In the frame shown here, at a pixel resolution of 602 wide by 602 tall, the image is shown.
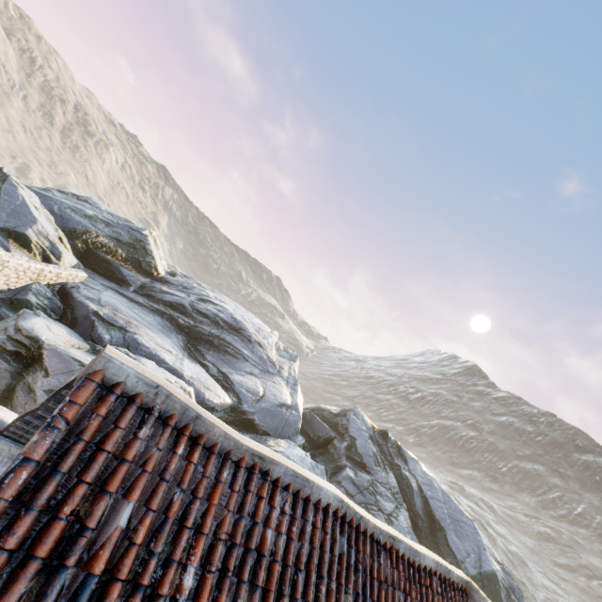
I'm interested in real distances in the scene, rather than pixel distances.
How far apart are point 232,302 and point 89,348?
1575cm

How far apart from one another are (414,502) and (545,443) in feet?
278

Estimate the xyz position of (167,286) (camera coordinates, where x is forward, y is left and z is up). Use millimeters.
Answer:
(21781, 9631, 1055)

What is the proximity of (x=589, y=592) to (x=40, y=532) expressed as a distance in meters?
68.4

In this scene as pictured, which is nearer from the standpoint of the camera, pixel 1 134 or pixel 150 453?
pixel 150 453

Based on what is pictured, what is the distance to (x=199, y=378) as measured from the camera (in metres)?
14.4

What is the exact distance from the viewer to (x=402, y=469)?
19984 millimetres

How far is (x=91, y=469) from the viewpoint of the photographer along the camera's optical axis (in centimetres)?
219

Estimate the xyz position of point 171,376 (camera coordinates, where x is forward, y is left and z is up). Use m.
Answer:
(11.70, 5.03, -2.94)

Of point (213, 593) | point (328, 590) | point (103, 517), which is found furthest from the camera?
point (328, 590)

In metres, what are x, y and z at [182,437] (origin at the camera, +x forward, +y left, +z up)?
(2.79, 1.10, -1.27)

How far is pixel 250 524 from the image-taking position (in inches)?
118

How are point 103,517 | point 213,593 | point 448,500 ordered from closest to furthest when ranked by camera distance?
1. point 103,517
2. point 213,593
3. point 448,500

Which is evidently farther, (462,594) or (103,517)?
(462,594)

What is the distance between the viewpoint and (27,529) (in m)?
1.86

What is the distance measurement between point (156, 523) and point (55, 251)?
15.7 metres

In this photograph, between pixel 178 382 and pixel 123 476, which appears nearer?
pixel 123 476

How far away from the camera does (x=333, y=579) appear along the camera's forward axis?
343cm

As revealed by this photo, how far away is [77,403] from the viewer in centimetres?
228

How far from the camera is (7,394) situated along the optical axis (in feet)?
27.9

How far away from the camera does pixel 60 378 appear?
27.0 feet

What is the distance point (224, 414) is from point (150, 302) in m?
8.43

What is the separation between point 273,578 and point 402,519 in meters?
17.5
